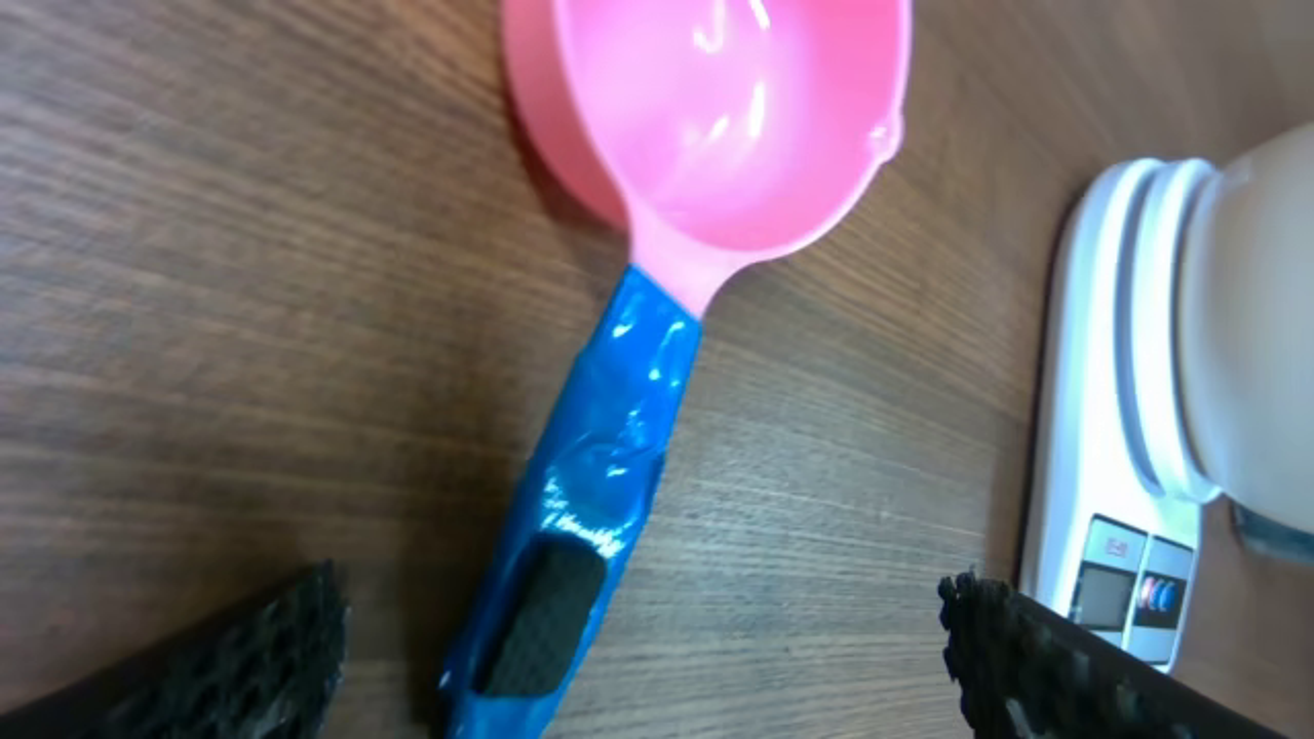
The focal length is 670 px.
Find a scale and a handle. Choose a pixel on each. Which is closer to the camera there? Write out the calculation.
Scale: at (1119, 489), depth ≈ 24.6 cm
Handle: at (582, 503), depth ≈ 10.1 cm
Comparison: 10.1 < 24.6
Closer: handle
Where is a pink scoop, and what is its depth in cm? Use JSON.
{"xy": [709, 105], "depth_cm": 14.1}
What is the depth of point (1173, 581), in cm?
29.8
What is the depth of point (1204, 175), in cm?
25.3
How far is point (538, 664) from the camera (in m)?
0.10
